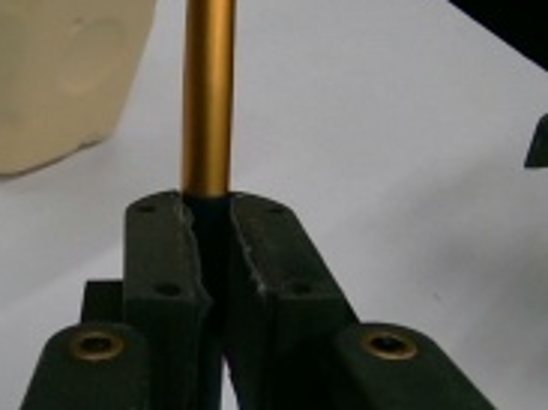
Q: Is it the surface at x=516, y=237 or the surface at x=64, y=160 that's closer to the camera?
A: The surface at x=64, y=160.
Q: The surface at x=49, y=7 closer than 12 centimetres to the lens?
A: No.
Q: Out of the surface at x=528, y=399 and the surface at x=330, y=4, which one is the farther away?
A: The surface at x=330, y=4.
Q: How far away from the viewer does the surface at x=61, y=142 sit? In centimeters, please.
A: 27.0 centimetres.
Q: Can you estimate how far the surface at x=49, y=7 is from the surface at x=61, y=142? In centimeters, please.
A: 7.4 centimetres.
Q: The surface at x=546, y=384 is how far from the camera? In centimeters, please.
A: 32.0 centimetres.
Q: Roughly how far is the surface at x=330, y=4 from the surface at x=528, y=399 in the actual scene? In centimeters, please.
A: 29.4 centimetres.
